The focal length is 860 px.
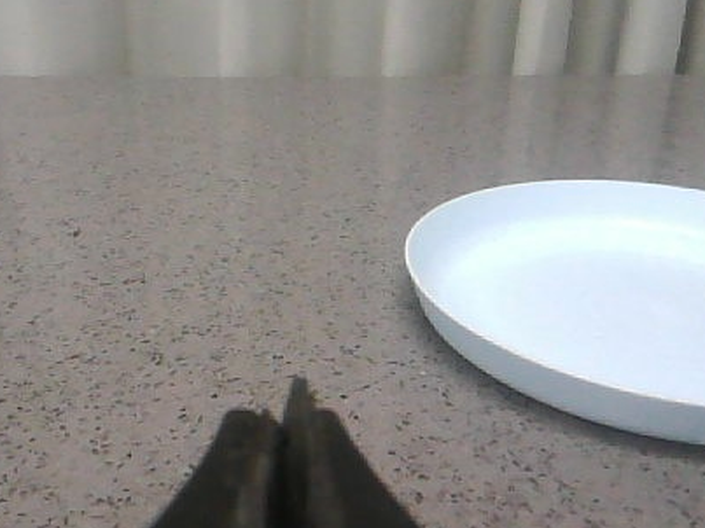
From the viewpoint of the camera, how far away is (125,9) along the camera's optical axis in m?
0.670

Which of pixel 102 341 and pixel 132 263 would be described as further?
pixel 132 263

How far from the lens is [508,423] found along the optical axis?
0.862ft

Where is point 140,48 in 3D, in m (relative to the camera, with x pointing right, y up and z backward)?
(-0.170, 0.173, -0.680)

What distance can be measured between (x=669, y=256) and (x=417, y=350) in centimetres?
14.4

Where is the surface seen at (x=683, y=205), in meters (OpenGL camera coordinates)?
(0.148, 0.026, -0.401)

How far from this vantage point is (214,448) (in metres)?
0.105

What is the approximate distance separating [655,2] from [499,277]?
0.439 m

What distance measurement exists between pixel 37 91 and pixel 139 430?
44.9cm

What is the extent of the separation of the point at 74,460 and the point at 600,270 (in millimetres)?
230

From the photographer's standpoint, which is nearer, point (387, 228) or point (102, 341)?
point (102, 341)

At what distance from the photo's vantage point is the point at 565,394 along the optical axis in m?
0.260

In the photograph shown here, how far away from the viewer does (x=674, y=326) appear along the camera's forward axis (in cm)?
32.3

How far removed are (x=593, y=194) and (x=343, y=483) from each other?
13.24 inches

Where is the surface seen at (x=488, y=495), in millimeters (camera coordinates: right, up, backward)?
(36, -62, -232)

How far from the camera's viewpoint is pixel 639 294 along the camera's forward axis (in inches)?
13.67

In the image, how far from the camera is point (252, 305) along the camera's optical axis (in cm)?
32.6

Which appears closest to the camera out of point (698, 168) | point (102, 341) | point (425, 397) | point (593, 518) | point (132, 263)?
point (593, 518)

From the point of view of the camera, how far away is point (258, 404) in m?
0.265

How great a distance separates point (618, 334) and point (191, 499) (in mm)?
252

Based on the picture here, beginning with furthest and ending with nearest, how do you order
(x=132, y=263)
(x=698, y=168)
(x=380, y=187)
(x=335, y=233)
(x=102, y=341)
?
(x=698, y=168)
(x=380, y=187)
(x=335, y=233)
(x=132, y=263)
(x=102, y=341)

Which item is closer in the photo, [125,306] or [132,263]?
[125,306]

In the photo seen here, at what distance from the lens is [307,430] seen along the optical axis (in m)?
0.109
